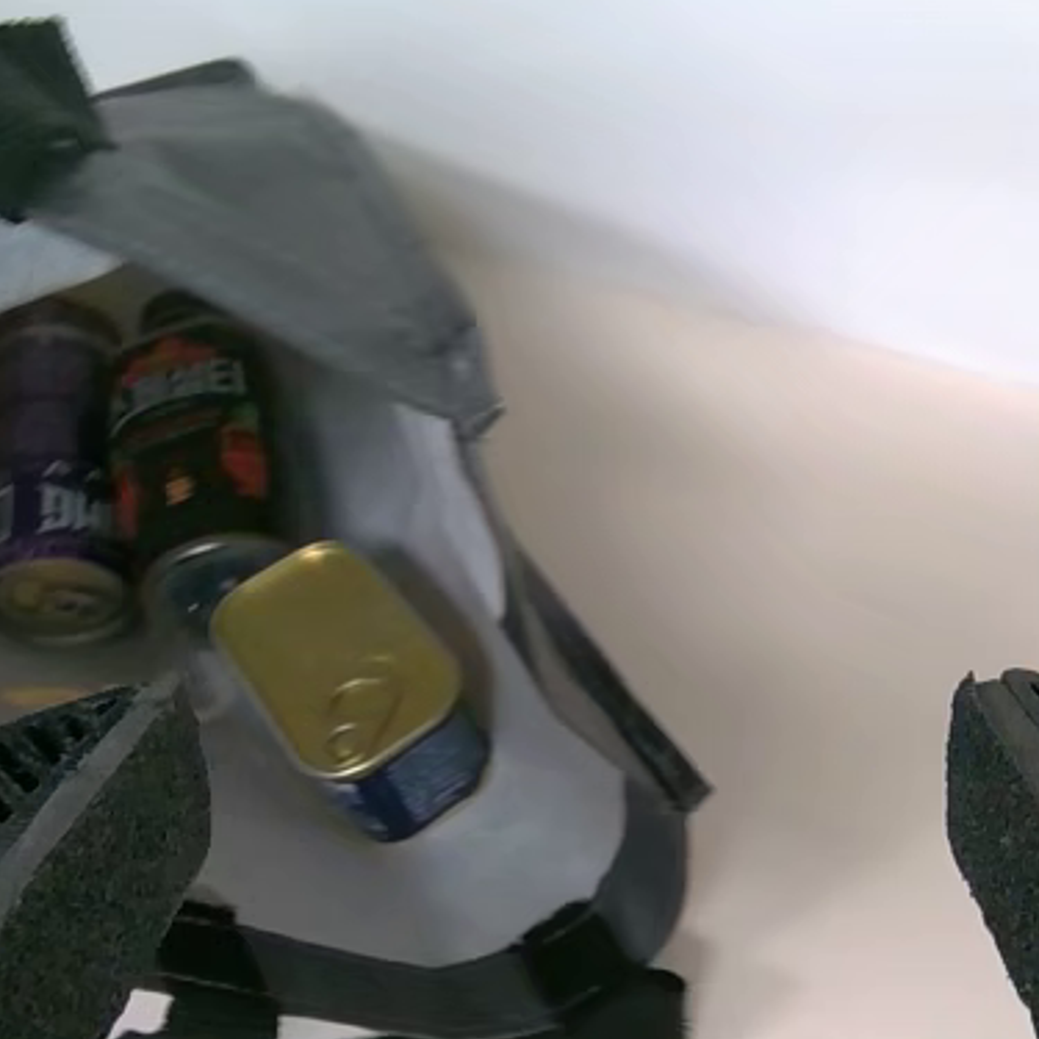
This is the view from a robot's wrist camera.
* **the gold-lidded tin @ [350, 677] width:** 2 inches
* **closest between the purple can and the gold-lidded tin @ [350, 677]:** The gold-lidded tin
* **longest side of the gold-lidded tin @ [350, 677]:** 4 inches
